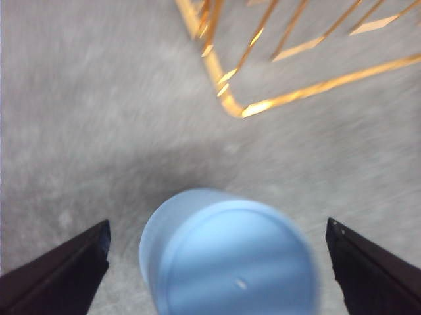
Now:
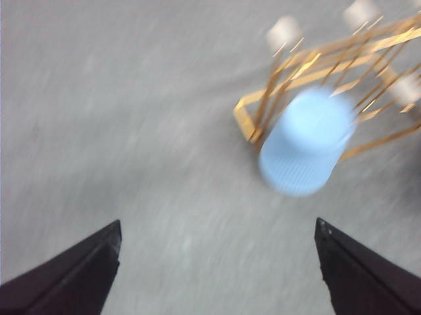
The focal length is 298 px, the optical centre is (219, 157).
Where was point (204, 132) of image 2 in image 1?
[111, 29]
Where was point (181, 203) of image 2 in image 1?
[60, 152]
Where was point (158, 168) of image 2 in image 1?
[19, 87]
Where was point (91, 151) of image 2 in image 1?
out of view
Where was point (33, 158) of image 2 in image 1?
out of view
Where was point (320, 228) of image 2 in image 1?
on the gripper
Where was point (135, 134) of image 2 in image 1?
out of view
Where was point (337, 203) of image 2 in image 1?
[327, 160]
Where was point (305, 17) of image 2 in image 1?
out of view
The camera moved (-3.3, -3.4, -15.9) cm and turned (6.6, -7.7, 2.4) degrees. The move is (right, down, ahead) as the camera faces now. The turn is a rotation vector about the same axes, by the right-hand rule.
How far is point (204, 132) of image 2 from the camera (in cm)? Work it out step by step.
Match in image 1: (111, 29)
Lens distortion: small
Without the rotation = (111, 29) rotated by (-6.6, 7.7, -2.4) degrees = (154, 75)
Shift in y = 75 - 132 = -57 px
Pixels from centre = 75 - 157 = -82 px
Depth = (focal length * move down - pixels from centre * move ahead) / shift = (298 * (-3.4) - (-82) * (-15.9)) / (-57) = (-1013.2 - 1303.8) / (-57) = -2317 / (-57) = 40.6 cm
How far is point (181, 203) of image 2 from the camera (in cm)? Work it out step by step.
Match in image 1: (60, 152)
Lens distortion: small
Without the rotation = (60, 152) rotated by (-6.6, 7.7, -2.4) degrees = (108, 191)
Shift in x = 108 - 181 = -73 px
Pixels from centre = 108 - 219 = -111 px
Depth = (focal length * move right - pixels from centre * move ahead) / shift = (298 * (-3.3) - (-111) * (-15.9)) / (-73) = (-983.4 - 1764.9) / (-73) = -2748.3 / (-73) = 37.6 cm
